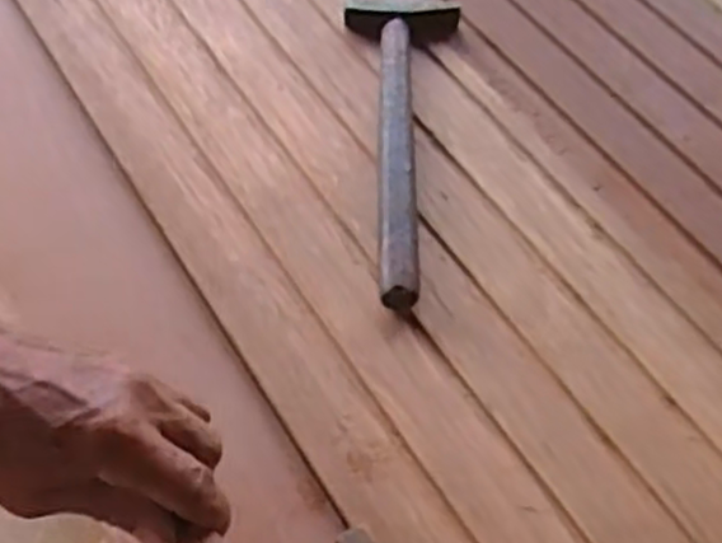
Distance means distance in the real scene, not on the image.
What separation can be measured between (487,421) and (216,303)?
17.6 centimetres

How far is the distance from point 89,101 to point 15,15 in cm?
12.5

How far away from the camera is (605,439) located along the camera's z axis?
0.521 metres

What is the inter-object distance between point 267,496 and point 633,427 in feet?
0.682

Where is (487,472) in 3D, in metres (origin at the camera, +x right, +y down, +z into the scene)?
(0.070, 0.111, 0.513)

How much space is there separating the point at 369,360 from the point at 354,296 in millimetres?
45

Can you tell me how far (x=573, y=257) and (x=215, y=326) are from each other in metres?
0.231

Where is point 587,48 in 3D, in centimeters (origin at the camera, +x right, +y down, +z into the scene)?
(18.2, -17.8, 73.3)

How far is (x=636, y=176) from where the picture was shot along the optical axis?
63.9cm

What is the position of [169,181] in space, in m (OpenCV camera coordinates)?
(-0.126, -0.060, 0.644)

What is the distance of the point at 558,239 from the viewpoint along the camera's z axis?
0.611 meters

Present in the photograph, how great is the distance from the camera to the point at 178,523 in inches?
16.85

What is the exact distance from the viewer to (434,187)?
63.9 centimetres

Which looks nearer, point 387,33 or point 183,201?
point 183,201

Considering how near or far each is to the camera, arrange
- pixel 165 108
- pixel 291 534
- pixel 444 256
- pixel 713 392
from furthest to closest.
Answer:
pixel 165 108
pixel 444 256
pixel 713 392
pixel 291 534

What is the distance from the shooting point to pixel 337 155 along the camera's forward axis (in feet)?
2.163

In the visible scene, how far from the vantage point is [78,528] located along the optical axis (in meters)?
1.356

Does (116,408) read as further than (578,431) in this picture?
No

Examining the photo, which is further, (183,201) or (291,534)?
(183,201)

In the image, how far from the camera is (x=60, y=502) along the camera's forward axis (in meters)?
0.418

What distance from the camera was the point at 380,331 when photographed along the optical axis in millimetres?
569

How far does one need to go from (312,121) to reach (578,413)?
11.53 inches

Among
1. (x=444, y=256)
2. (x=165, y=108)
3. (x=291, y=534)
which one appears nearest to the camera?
(x=291, y=534)
